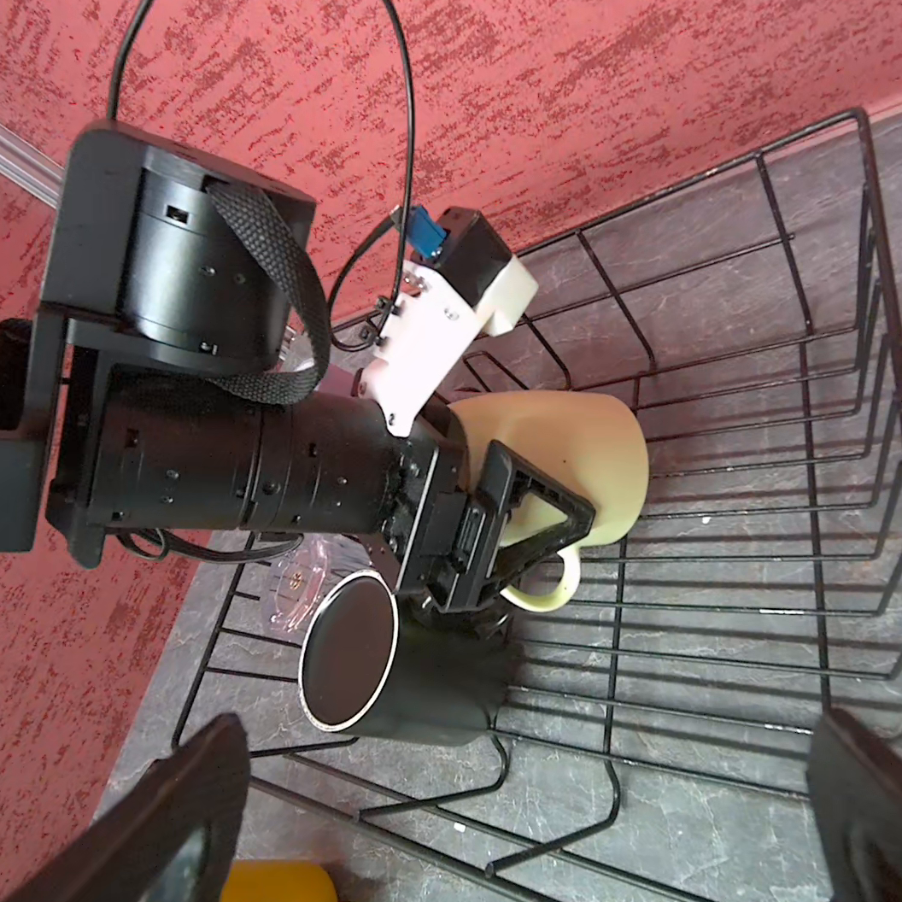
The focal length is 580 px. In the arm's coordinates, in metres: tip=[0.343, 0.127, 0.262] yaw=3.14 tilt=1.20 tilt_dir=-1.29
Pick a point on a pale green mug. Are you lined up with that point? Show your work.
Pale green mug: pixel (583, 453)
Going straight down, the gripper lands at: (852, 841)
Offset right in the picture ≈ -0.053 m
Offset up in the picture ≈ 0.145 m
Picture right, in the arm's axes = (cos(yaw), sin(yaw)) = (cos(3.14), sin(3.14)) = (-1.000, 0.002)
Picture up, in the arm's axes = (-sin(yaw), cos(yaw)) = (-0.002, -1.000)
Move = offset right · picture right + offset up · picture up = -0.053 · (-1.000, 0.002) + 0.145 · (-0.002, -1.000) = (0.053, -0.145) m
Goal = tip + move = (0.343, 0.127) + (0.053, -0.145) = (0.396, -0.018) m
Length of the move = √(0.053² + (-0.145)²) = 0.154 m
Lined up (within 0.02 m)? 0.154 ≥ 0.02, so no
